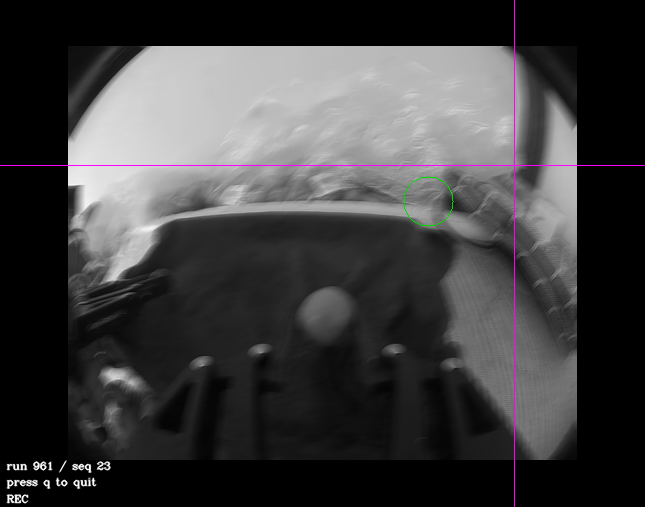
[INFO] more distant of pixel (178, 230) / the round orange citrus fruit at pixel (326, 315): Pixel (178, 230).
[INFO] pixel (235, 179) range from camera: 306 millimeters.
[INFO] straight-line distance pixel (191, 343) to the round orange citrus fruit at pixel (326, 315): 135 millimeters.
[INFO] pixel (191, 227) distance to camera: 223 millimeters.
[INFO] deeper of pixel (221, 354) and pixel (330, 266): Pixel (330, 266).
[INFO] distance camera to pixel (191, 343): 137 millimeters.
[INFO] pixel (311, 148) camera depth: 276 millimeters.
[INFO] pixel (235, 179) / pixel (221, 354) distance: 296 millimeters.
